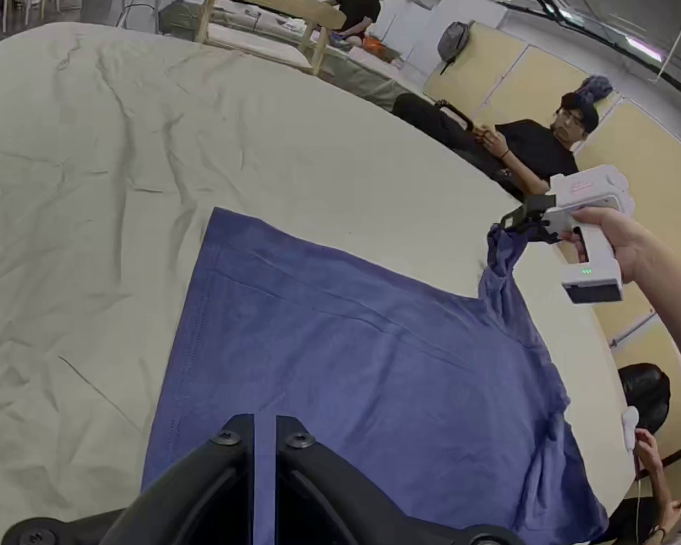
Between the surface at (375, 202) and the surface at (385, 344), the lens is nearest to the surface at (385, 344).
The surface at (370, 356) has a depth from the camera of 0.286 m.
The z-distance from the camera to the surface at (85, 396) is 0.140 m.
